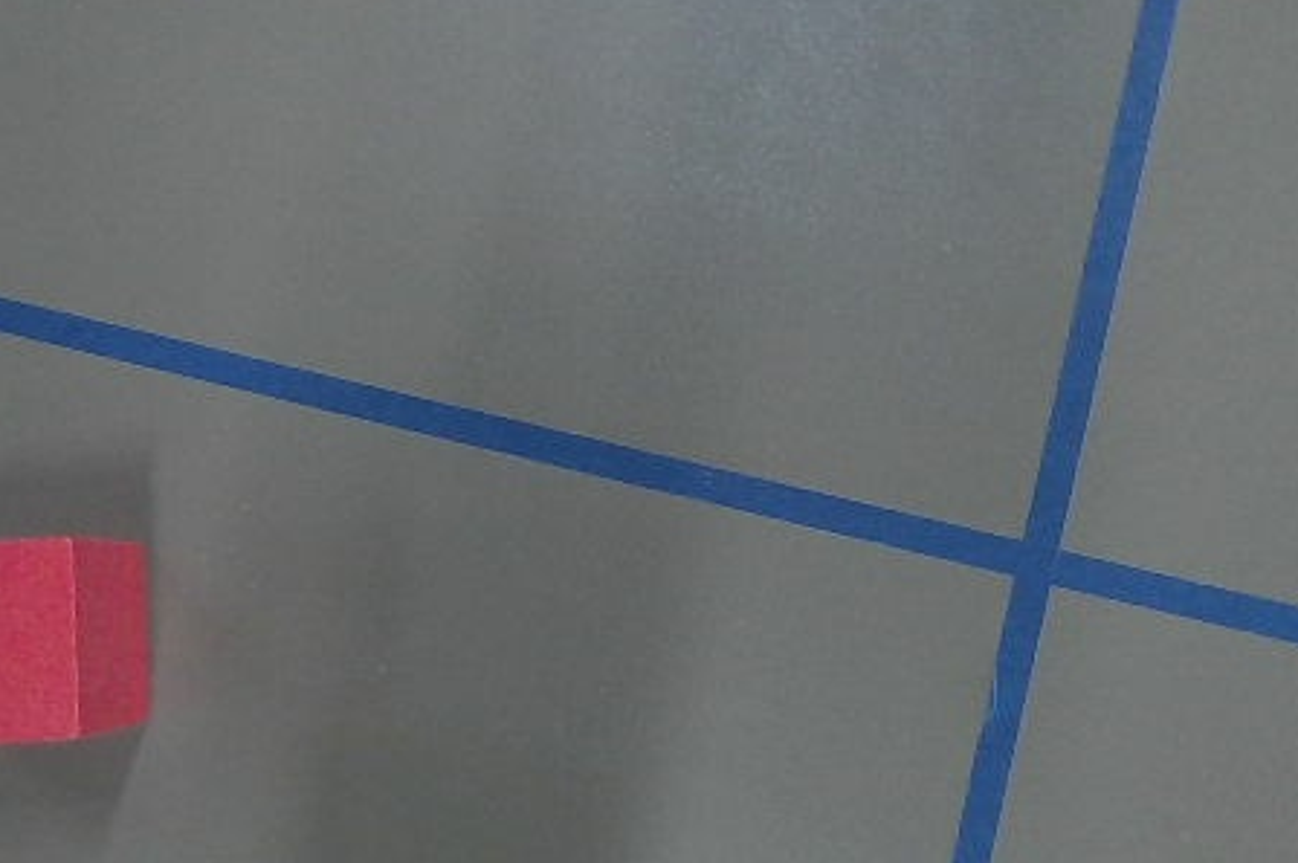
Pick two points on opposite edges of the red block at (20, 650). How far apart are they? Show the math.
True size: about 5.0 cm
Endpoints: (20, 540), (20, 742)
Size in pixels = 742 - 540 = 202 px
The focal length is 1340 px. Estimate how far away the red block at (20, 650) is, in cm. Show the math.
Depth = focal length * true size / size in pixels = 1340 * 5.0 / 202 = 33.2 cm
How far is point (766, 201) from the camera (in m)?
0.386
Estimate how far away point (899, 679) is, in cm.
37.0
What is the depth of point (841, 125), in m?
0.387
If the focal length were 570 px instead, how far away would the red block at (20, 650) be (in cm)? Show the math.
Depth = focal length * true size / size in pixels = 570 * 5.0 / 202 = 14.1 cm
